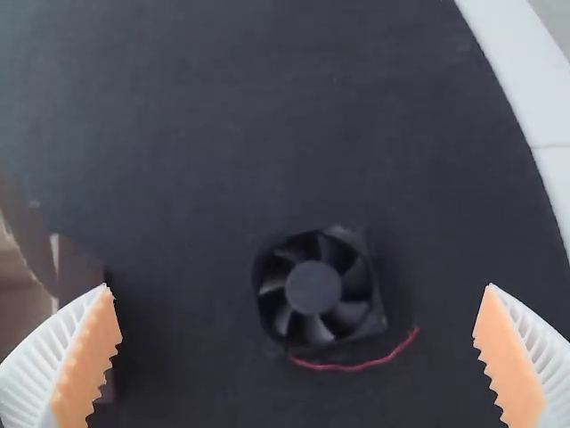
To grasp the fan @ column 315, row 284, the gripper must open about 91 mm.
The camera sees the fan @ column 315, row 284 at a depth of 367 mm.
